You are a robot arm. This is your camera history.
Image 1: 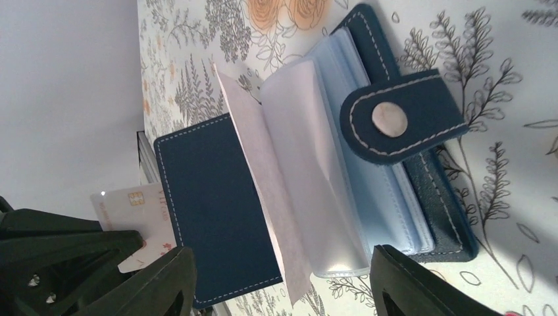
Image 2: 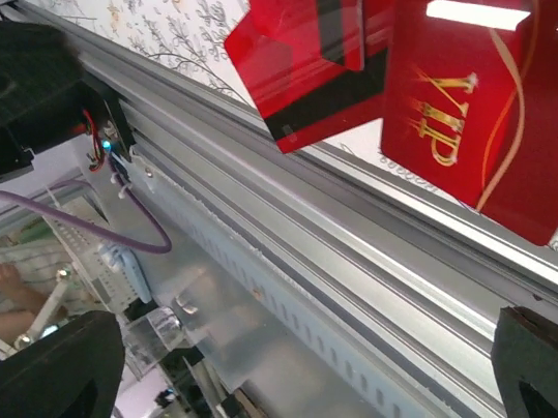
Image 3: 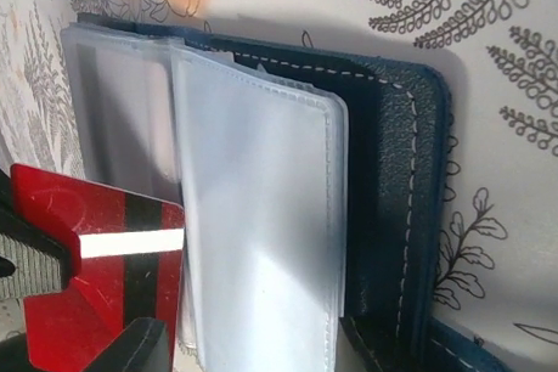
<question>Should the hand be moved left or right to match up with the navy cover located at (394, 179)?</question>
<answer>Right.</answer>
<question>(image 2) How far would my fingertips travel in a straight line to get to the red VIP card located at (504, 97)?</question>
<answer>Roughly 2.6 inches.</answer>
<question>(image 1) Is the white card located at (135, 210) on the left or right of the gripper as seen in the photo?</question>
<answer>Left.</answer>
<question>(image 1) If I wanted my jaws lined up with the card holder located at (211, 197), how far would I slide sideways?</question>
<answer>1.7 inches left.</answer>
